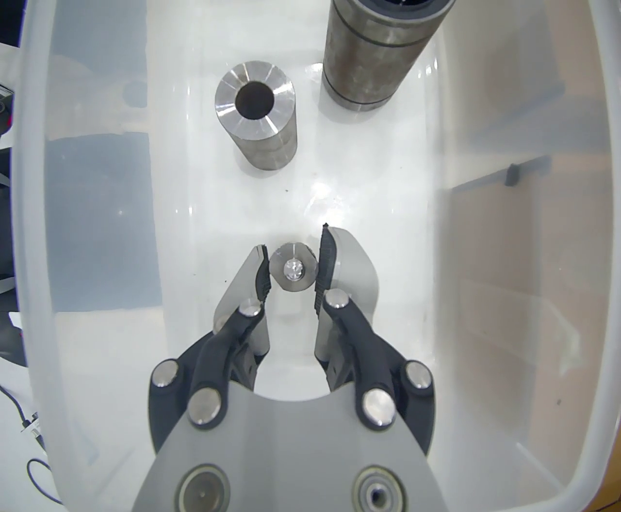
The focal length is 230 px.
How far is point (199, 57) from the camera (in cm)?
15.2
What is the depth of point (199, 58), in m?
0.152
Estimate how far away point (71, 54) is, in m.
0.153
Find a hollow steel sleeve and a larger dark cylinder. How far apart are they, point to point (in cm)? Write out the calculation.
Hollow steel sleeve: pixel (255, 117), depth ≈ 11.4 cm
Larger dark cylinder: pixel (373, 53), depth ≈ 10.0 cm
Difference in the image plane ≈ 6.0 cm
Depth difference = 11.4 - 10.0 = 1.4 cm
Straight-line distance = √(difference in the image plane² + depth difference²) = √(6.0² + 1.4²) = 6.2 cm
